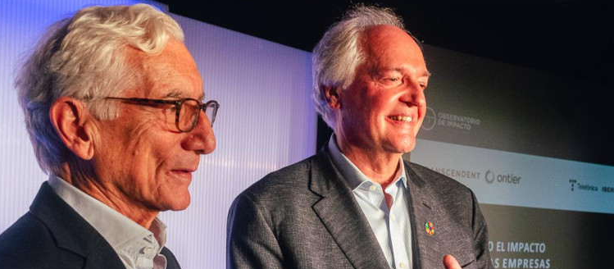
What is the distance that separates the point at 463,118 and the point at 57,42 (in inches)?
140

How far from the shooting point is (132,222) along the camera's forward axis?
1193 mm

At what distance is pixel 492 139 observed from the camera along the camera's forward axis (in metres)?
4.62

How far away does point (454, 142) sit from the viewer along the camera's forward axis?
4409 millimetres

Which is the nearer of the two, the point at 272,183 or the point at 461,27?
the point at 272,183

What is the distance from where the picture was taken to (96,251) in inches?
42.5

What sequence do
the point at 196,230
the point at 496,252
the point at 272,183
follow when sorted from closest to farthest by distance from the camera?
1. the point at 272,183
2. the point at 196,230
3. the point at 496,252

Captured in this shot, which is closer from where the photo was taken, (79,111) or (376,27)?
(79,111)

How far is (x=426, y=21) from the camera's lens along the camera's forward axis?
4.49 metres

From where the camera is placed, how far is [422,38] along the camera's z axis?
4.39 meters

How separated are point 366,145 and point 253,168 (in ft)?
7.56

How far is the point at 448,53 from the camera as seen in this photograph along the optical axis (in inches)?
176

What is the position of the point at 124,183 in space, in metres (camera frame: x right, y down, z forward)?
(-0.30, 0.08, 1.21)

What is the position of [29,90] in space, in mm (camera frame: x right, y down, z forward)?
(-457, -72, 1219)

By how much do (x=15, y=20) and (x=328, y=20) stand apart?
2010mm

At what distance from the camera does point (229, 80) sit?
3996 mm

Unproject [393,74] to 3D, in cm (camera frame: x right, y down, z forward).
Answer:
(22, -15, 188)

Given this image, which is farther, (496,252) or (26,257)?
(496,252)

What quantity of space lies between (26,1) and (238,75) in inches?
49.7

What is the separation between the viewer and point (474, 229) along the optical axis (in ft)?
6.36

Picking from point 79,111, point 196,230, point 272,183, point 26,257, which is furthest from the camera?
point 196,230

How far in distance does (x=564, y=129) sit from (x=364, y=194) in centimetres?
359

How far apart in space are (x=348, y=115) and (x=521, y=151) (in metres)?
3.16
